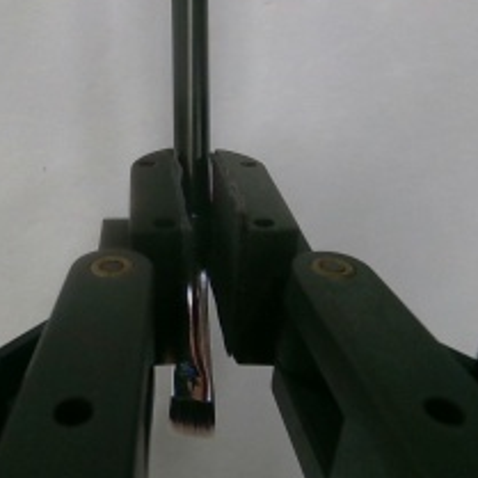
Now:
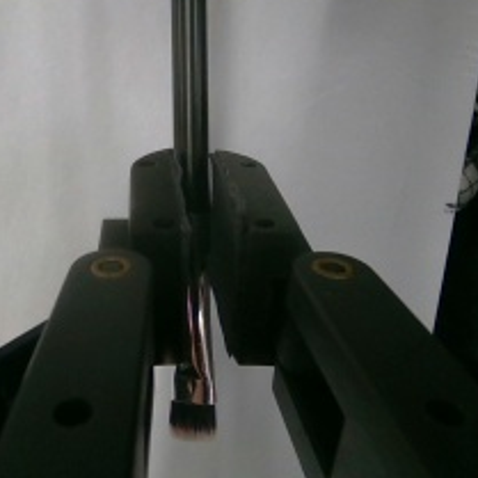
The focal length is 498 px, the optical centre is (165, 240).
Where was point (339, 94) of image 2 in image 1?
out of view
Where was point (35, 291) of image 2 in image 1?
hidden
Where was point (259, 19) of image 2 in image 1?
out of view
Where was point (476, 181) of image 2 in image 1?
out of view
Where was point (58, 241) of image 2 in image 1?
hidden
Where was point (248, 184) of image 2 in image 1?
on the gripper
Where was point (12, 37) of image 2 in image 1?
[450, 101]
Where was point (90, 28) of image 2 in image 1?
out of view
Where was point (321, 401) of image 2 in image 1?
on the gripper
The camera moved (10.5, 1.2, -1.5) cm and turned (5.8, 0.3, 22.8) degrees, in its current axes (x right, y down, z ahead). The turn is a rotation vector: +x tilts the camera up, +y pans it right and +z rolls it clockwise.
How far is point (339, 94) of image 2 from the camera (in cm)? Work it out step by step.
Match in image 1: out of view, so can't triangulate
Depth ~ 15.6 cm
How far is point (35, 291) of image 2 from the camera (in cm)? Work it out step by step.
Match in image 1: hidden, so can't triangulate
Depth ~ 14.6 cm
